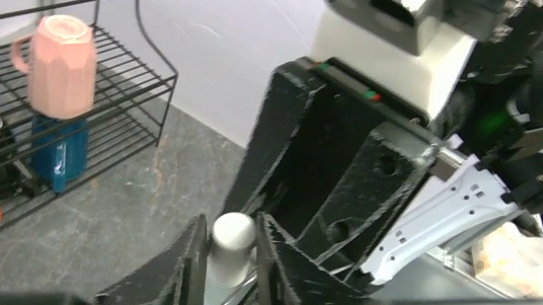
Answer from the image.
depth to the blue cup at pixel <60, 162>: 55.7 centimetres
the small bottle at pixel <233, 229> physical width: 1.5 centimetres
